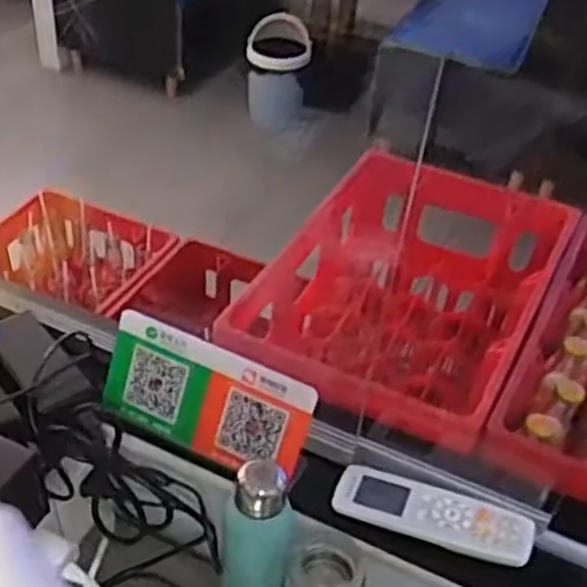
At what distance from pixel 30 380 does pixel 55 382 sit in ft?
0.08

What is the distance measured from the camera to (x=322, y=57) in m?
2.76

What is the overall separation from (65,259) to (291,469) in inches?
30.11

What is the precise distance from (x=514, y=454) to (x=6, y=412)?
18.15 inches

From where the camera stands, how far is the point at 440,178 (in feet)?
3.43

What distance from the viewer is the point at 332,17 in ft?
9.04

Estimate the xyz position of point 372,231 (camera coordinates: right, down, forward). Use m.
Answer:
(0.105, -0.081, 1.128)

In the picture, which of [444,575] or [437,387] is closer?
[444,575]

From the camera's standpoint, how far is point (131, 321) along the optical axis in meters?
0.72

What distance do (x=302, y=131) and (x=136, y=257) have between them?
64.26 inches

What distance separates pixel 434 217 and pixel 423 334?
155 mm

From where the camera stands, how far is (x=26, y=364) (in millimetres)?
729

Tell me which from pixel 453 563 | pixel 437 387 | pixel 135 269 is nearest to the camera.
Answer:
pixel 453 563

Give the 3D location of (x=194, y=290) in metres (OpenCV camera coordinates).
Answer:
(-0.170, -0.002, 1.352)

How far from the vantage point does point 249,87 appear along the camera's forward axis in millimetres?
2908

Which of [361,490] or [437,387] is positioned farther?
[437,387]

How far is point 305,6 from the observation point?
2747mm

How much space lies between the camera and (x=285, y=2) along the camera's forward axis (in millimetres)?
2802

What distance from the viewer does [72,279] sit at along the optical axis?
127.2cm

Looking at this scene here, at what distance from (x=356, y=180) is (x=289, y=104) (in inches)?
71.64

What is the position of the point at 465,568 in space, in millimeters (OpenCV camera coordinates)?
(141, 226, 646)

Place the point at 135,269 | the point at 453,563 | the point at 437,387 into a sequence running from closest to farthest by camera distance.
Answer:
1. the point at 453,563
2. the point at 437,387
3. the point at 135,269
